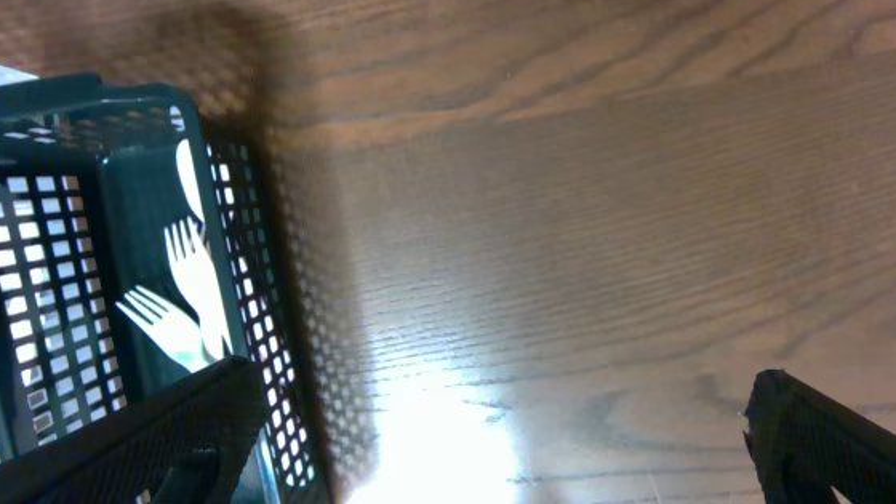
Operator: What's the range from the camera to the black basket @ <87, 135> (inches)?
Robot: 10.7 inches
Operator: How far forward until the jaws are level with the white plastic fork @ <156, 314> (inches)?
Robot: 7.3 inches
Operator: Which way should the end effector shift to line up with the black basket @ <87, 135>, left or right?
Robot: left
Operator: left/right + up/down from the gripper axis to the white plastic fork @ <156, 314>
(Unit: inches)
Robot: left by 8.3 inches and down by 4.5 inches
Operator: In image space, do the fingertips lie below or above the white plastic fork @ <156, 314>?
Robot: below
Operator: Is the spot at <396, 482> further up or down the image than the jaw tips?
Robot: down
